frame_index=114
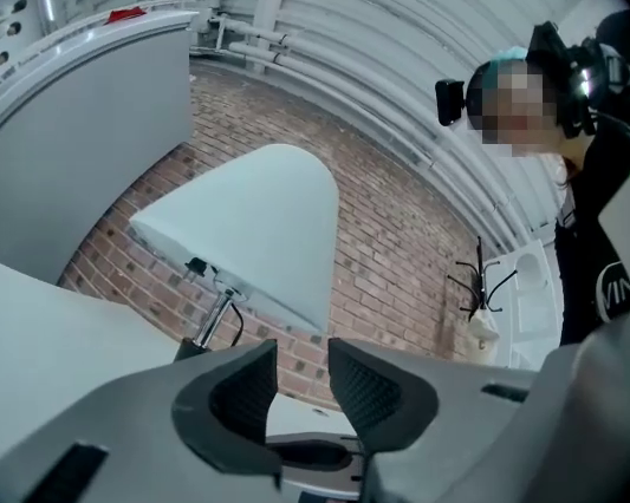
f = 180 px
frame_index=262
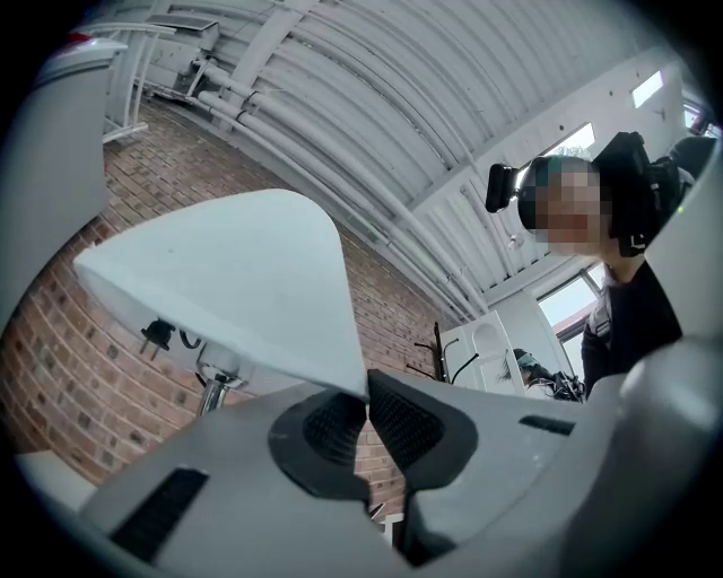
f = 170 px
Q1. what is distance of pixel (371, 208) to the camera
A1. 124.1 cm

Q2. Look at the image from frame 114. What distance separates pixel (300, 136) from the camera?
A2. 102.6 cm

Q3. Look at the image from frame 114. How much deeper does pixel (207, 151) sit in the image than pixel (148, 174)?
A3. 15.3 cm

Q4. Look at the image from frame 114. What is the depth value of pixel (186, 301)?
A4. 51.1 cm

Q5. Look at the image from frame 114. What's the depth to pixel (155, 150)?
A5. 52.0 cm

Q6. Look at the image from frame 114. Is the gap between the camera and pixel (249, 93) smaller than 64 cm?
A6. No

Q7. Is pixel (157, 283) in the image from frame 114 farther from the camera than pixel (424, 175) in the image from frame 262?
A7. No

